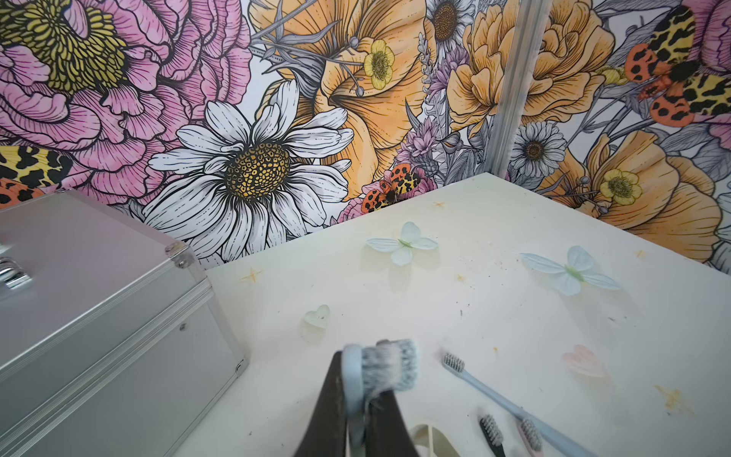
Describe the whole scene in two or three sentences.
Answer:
A white surface printed with pale butterflies, hearts and small yellow stars stands in a corner in front of panels covered in large pink, orange and white flowers and spotted butterflies. A silvery case with metal edges sits on the left. In the foreground, a blurry light blue brush head is close to the camera near dark gripper fingers, and more toothbrushes lie at the lower right.
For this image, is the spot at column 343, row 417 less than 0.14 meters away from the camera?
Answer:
Yep
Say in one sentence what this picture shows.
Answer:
Several toothbrushes are on and above a white surface decorated with butterflies, hearts and stars, with a silvery case to the left and bold floral panels behind.
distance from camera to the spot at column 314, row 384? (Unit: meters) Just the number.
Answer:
0.269
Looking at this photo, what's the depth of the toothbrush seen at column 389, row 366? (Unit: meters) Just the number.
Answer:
0.078
